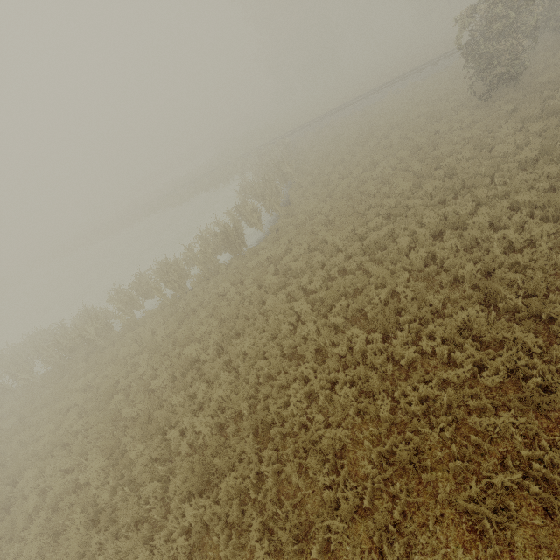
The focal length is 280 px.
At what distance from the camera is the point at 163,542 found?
652 cm

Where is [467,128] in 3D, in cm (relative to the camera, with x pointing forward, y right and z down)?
(1448, 970, -785)

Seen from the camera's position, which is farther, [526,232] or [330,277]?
[330,277]

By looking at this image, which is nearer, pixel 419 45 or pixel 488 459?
pixel 488 459

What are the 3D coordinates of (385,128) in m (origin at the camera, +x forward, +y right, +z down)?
(19.88, 7.48, -10.78)

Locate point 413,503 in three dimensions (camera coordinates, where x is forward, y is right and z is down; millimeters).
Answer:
(5301, 2526, 4232)

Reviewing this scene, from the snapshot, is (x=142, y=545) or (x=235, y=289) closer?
(x=142, y=545)

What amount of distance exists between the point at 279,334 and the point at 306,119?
3315cm

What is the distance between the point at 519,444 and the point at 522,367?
153 centimetres

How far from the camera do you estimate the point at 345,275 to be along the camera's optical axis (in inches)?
433

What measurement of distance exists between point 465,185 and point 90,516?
17.2 meters

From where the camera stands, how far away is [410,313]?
27.1ft

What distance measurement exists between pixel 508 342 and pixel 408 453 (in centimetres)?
357

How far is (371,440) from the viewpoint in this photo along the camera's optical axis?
639 cm

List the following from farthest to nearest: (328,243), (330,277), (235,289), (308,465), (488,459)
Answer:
(235,289) > (328,243) > (330,277) > (308,465) > (488,459)

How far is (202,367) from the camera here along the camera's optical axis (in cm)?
980

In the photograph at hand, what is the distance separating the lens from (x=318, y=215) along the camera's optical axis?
15188 mm

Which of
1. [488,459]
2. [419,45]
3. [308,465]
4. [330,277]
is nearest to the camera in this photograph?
[488,459]

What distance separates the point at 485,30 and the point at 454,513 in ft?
65.6

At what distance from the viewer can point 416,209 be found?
1166 cm
